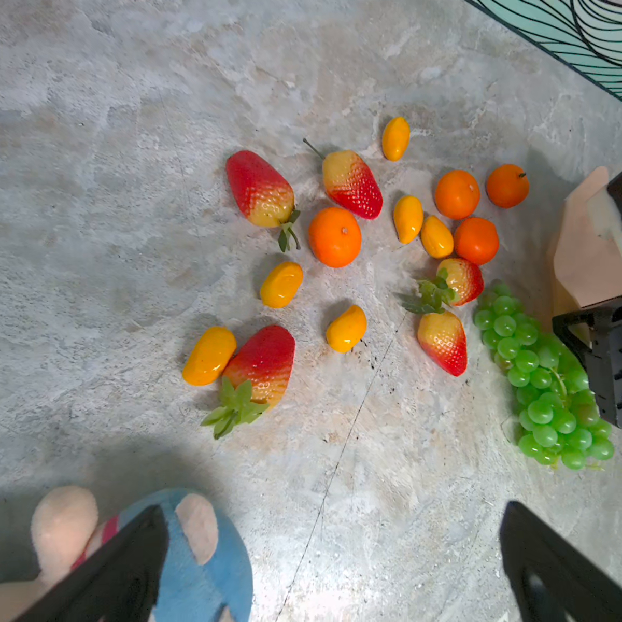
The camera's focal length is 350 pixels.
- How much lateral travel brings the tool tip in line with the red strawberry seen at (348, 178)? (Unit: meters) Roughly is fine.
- Close to 0.01 m right.
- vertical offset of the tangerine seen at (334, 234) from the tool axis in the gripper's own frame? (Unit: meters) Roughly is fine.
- Move the gripper 0.02 m up.
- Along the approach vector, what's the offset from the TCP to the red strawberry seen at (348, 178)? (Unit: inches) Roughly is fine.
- That'd be 9 in.
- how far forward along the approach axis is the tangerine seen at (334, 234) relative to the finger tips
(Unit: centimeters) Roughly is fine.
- 20 cm.
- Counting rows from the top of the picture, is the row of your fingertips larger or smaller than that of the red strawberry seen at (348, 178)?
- The row number is larger for the fingertips.
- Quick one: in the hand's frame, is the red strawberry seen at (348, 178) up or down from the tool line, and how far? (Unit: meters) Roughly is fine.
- Shift 0.06 m up.
